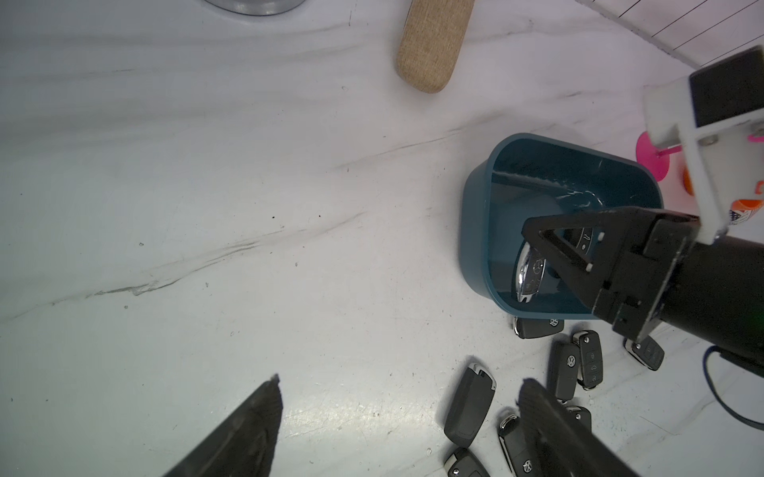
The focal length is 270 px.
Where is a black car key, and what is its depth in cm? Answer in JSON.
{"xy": [473, 396], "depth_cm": 28.3}
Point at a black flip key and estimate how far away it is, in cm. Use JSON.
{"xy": [529, 328], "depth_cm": 31.1}
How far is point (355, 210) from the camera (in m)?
0.267
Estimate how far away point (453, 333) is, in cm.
29.7
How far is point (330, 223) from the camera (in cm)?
25.9
